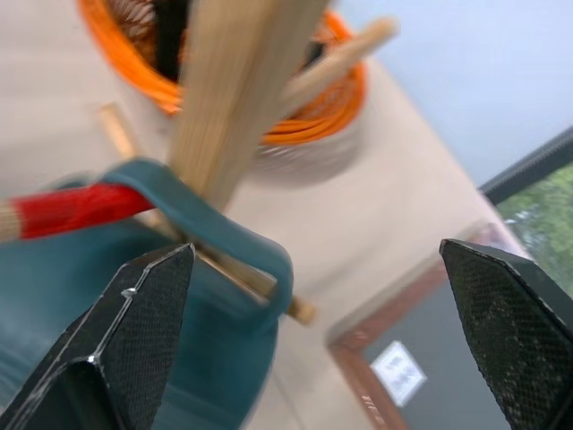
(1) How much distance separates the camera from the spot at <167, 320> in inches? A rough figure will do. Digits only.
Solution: 3
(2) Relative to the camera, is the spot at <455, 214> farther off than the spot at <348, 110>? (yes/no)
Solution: yes
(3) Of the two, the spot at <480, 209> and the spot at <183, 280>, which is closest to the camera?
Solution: spot at <183, 280>
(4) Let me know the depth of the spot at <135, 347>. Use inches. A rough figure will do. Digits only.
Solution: 3
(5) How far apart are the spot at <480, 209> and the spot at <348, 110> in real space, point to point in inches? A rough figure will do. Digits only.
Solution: 9
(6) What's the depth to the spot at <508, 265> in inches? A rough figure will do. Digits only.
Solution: 3
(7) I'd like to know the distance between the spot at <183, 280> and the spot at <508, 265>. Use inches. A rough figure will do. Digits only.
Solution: 3
